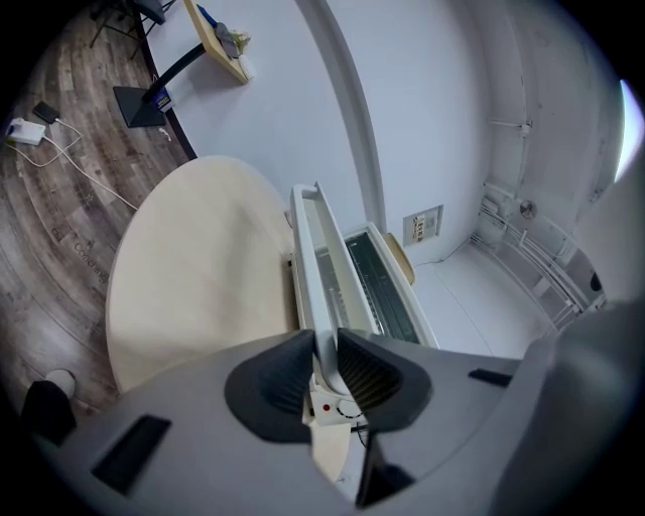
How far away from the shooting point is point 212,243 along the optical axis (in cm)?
18.3

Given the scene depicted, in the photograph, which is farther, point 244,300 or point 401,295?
point 401,295

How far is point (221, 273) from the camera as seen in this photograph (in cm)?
18.5

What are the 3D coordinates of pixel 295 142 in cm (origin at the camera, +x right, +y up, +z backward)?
(-21.7, 90.3, -101.4)

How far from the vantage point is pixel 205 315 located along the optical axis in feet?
0.450

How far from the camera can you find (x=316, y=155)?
3.624 feet

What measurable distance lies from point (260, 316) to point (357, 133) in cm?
141.9

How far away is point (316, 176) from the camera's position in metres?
1.216

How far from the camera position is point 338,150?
1.099 meters

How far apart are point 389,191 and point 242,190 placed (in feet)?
4.324

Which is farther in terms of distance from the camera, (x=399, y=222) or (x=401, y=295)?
(x=399, y=222)

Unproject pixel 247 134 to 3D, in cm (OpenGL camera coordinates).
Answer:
(-58.4, 94.6, -90.2)

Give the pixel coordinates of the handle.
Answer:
(306, 254)

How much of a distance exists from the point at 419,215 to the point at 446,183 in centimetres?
46.3

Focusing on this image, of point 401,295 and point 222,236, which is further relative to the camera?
point 401,295

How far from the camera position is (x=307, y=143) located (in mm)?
1033

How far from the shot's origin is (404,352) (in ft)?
0.197

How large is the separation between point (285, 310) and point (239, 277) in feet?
0.503
